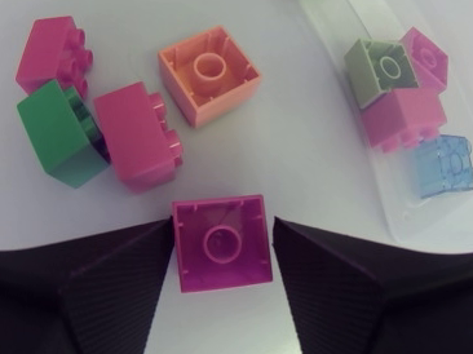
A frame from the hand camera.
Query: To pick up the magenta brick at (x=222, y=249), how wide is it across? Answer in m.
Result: Roughly 0.037 meters.
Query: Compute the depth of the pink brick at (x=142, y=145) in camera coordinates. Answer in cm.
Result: The depth is 9.2 centimeters.
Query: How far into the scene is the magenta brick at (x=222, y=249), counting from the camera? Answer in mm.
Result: It's 112 millimeters away.
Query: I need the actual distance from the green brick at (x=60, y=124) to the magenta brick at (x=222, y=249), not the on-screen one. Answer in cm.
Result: ~7.7 centimeters
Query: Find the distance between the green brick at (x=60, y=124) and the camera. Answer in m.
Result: 0.089 meters from the camera.
